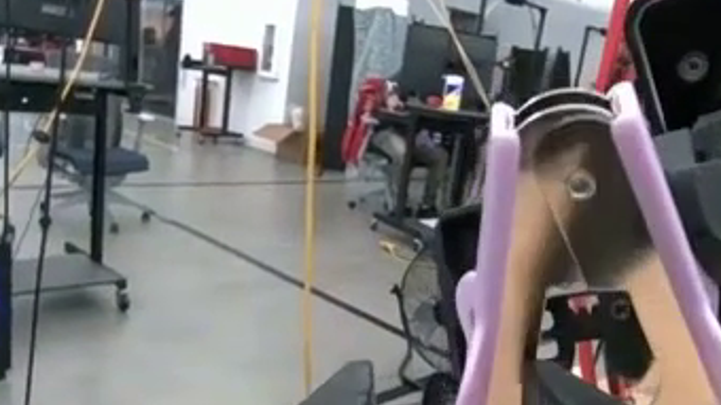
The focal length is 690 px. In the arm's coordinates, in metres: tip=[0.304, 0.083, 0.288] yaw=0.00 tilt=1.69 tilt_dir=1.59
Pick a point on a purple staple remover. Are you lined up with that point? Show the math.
Purple staple remover: pixel (588, 238)
Spot straight below the gripper: (444, 383)
Gap right in the image ≈ 0.016 m
Gap up in the image ≈ -0.003 m
Image right, in the arm's axes = (cos(yaw), sin(yaw)) = (cos(0.00), sin(0.00)) = (1.000, 0.000)
Image up, in the arm's axes = (-sin(yaw), cos(yaw)) = (0.000, 1.000)
Move = gap right * image right + gap up * image up = 0.016 * (1.000, 0.000) + (-0.003) * (0.000, 1.000) = (0.016, -0.003) m
Target = tip + move = (0.304, 0.083) + (0.016, -0.003) = (0.320, 0.080) m
Length of the move = sqrt(0.016^2 + (-0.003)^2) = 0.016 m
Lined up (within 0.02 m)? 0.016 < 0.02, so yes
